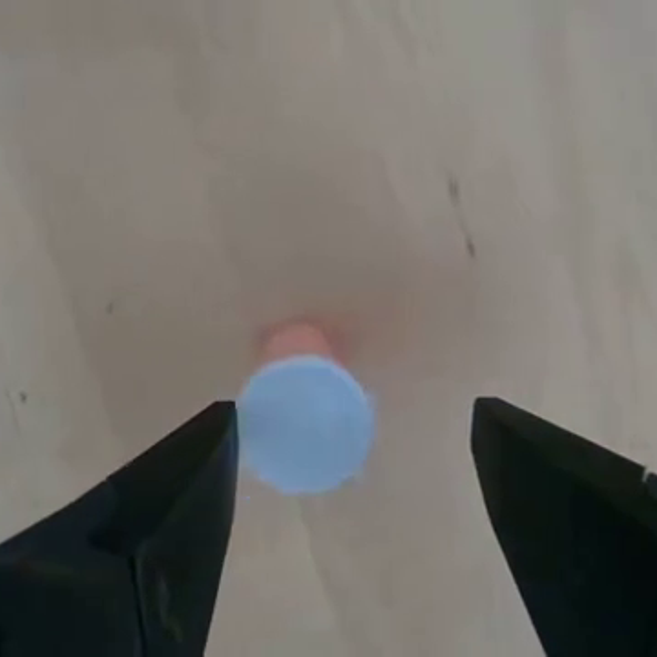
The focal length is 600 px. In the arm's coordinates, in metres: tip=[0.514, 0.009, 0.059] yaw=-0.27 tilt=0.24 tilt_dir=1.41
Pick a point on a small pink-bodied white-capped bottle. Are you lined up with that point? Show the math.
Small pink-bodied white-capped bottle: pixel (307, 420)
Spot straight below the gripper: (363, 412)
Offset right in the image: about -0.012 m
Offset up in the image: about -0.002 m
Image right, in the arm's axes = (cos(yaw), sin(yaw)) = (cos(-0.27), sin(-0.27)) = (0.964, -0.267)
Image up, in the arm's axes = (-sin(yaw), cos(yaw)) = (0.267, 0.964)
Move = offset right * image right + offset up * image up = -0.012 * (0.964, -0.267) + (-0.002) * (0.267, 0.964) = (-0.012, 0.001) m
Target = tip + move = (0.514, 0.009) + (-0.012, 0.001) = (0.502, 0.010) m
Length of the move = sqrt((-0.012)^2 + 0.001^2) = 0.012 m
Lined up (within 0.02 m)? 0.012 < 0.02, so yes
